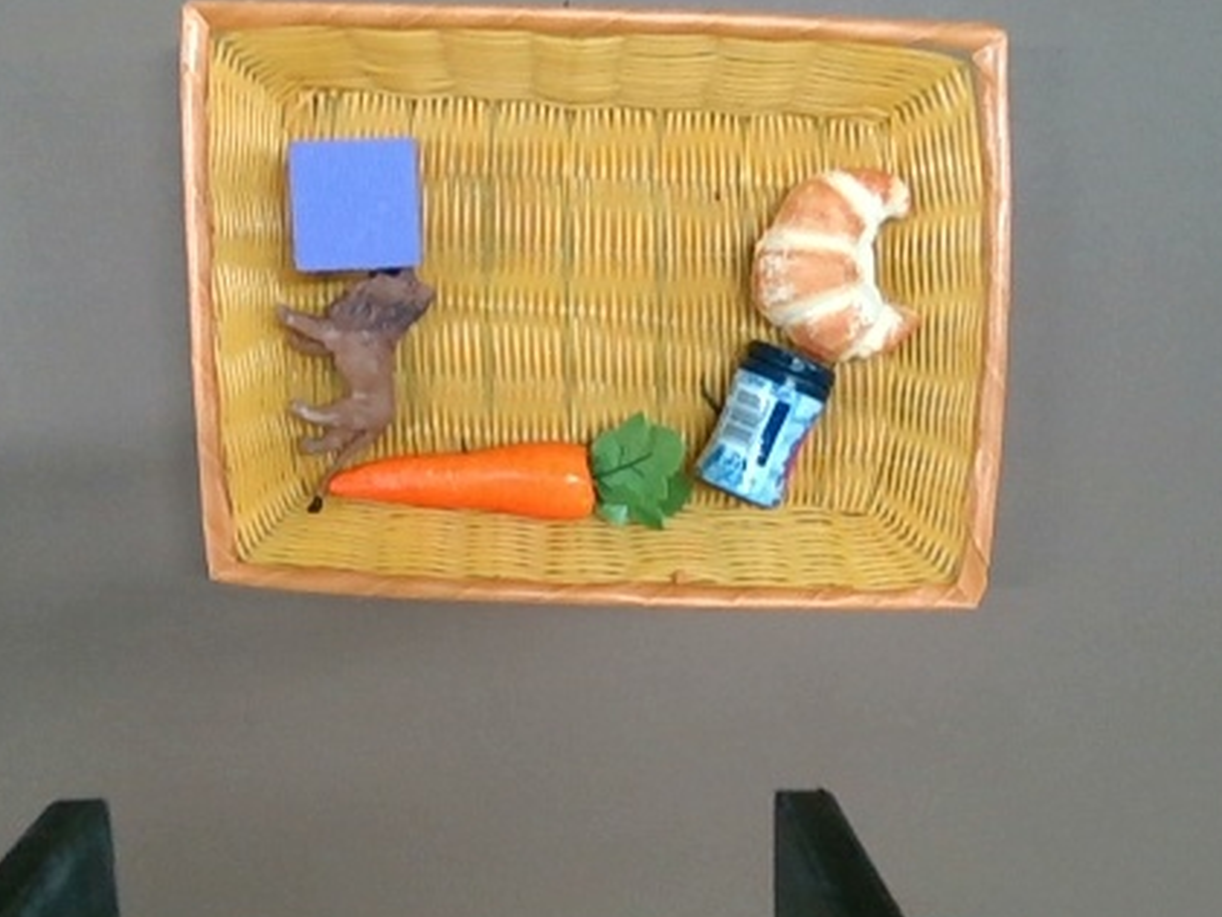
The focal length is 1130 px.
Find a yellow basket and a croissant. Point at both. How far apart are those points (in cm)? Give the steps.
Yellow basket: at (611, 152), depth ≈ 58.9 cm
Croissant: at (817, 253), depth ≈ 55.4 cm
Offset in the image plane ≈ 11.5 cm
Depth offset = 58.9 − 55.4 = 3.5 cm
Total distance = √(offset in the image plane² + depth offset²) = √(11.5² + 3.5²) = 12.0 cm
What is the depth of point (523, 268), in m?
0.597
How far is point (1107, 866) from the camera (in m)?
0.639
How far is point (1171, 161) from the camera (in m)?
0.594
